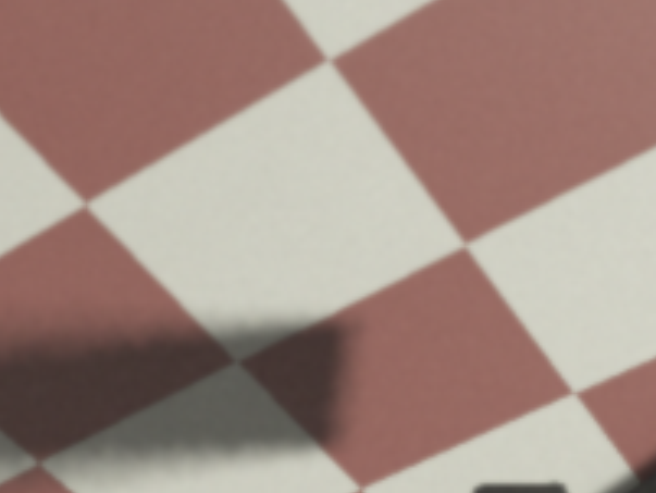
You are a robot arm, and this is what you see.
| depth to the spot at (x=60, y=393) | 15.6 cm |
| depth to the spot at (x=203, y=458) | 16.6 cm |
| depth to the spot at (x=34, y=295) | 14.6 cm |
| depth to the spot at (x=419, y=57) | 13.4 cm |
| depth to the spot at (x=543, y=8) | 13.2 cm |
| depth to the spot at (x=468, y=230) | 14.8 cm |
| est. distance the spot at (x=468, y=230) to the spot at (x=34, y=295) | 4.4 cm |
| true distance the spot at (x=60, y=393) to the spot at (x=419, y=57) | 5.5 cm |
